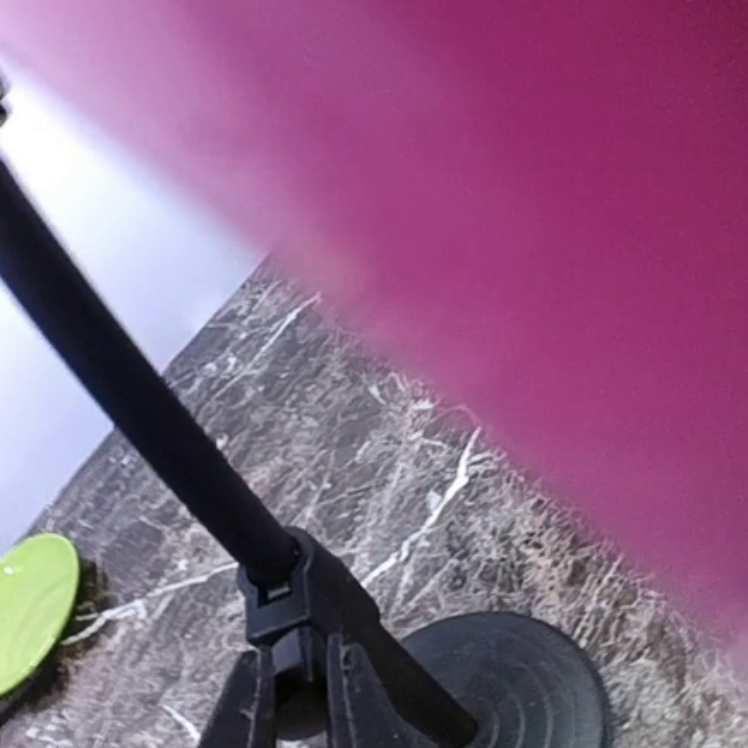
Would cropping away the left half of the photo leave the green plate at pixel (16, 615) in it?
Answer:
no
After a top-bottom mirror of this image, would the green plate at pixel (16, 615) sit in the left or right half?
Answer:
left
